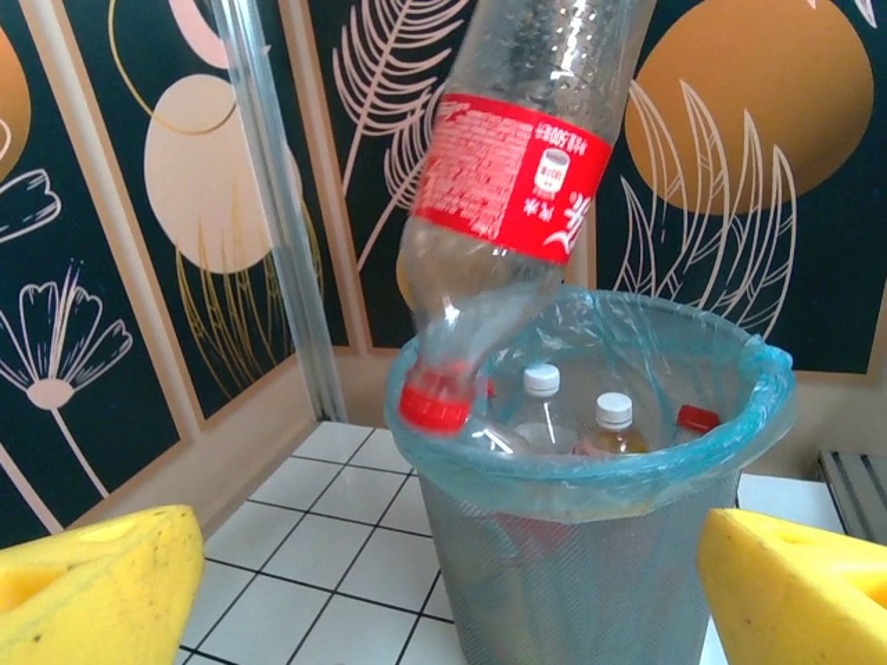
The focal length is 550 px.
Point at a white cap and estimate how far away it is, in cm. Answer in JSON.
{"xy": [541, 377], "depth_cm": 48.2}
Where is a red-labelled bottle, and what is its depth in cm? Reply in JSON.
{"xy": [531, 110], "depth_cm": 20.2}
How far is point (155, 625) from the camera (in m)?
0.081
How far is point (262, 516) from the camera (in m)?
0.702
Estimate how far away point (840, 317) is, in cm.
62.3
